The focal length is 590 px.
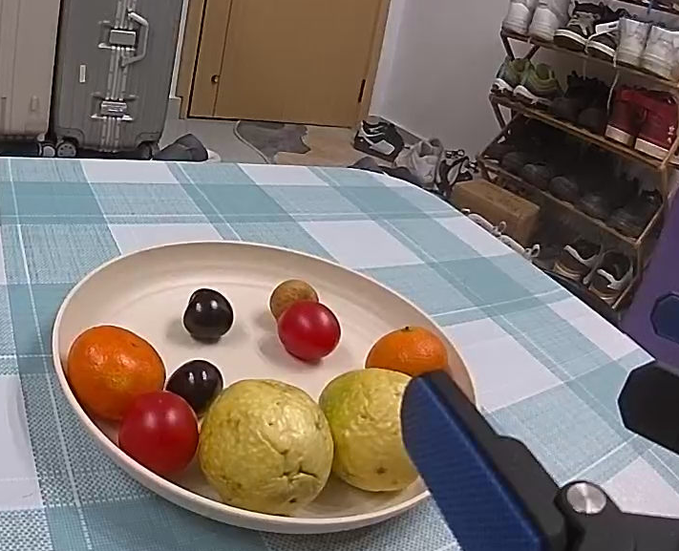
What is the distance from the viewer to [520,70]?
6.718 feet

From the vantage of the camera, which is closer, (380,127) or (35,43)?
(35,43)

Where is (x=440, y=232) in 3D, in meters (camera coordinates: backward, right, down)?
(-0.620, 0.109, -0.043)

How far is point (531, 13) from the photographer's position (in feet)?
6.20

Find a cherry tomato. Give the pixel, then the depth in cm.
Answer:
(159, 433), 22.8 cm

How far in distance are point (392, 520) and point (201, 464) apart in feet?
0.33

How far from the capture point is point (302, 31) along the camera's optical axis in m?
2.59

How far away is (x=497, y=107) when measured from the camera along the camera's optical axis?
7.252 feet

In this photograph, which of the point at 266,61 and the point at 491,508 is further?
the point at 266,61

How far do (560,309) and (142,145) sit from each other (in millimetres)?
1679

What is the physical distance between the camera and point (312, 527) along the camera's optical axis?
0.718 feet

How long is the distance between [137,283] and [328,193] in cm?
31.7

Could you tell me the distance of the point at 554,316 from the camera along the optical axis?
51.7 centimetres

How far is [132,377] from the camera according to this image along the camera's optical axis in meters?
0.25

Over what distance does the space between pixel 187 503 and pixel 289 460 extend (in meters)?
0.04

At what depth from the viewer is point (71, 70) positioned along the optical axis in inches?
64.05

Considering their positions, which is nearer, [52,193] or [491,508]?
[491,508]

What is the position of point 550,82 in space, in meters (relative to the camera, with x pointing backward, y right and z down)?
(-1.976, 0.809, -0.651)
